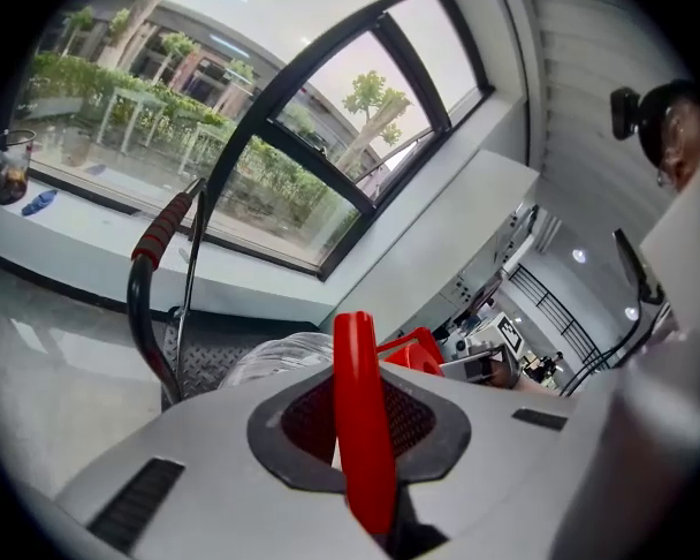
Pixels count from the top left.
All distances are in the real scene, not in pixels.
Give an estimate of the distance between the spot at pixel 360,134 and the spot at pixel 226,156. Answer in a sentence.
Going straight from the spot at pixel 360,134 to the spot at pixel 226,156 covers 28.3 inches.
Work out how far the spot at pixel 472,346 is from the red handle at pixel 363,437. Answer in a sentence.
A straight line from the spot at pixel 472,346 to the red handle at pixel 363,437 would be 10.0 inches long.
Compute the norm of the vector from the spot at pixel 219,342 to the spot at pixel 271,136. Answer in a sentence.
Measured point to point, the spot at pixel 219,342 and the spot at pixel 271,136 are 38.8 inches apart.
